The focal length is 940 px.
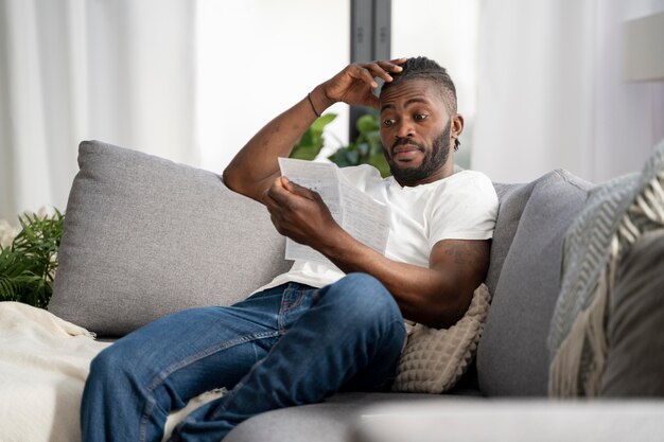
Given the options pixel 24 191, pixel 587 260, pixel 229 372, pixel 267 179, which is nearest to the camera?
pixel 587 260

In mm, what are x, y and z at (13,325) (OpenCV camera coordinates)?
(-748, 247, 2197)

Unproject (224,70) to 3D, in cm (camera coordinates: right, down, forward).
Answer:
(-45, -62, 388)

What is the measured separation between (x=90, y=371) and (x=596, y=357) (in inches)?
36.9

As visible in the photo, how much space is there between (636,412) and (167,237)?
1.66m

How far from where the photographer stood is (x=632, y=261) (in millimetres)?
1208

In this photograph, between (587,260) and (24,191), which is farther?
(24,191)

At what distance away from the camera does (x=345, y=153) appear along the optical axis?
3.89m

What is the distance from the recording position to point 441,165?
222cm

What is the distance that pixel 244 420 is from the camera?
1.65 m

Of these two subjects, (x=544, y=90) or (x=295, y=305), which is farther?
(x=544, y=90)

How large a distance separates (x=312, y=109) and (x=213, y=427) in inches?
40.9

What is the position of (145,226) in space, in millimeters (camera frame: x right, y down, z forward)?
(-469, 13, 2359)

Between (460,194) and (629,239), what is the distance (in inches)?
32.6

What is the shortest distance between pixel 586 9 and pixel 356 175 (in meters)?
2.00

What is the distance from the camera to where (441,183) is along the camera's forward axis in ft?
7.07

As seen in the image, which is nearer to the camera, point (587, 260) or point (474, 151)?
point (587, 260)

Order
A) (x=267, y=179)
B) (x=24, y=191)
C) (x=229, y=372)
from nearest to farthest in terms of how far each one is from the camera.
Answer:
1. (x=229, y=372)
2. (x=267, y=179)
3. (x=24, y=191)

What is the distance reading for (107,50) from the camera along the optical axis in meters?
3.85

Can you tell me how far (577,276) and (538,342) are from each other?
0.91ft

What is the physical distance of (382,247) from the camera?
1.95 m

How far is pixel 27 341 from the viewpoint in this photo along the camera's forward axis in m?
2.08

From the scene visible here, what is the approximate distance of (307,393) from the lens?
1647 millimetres
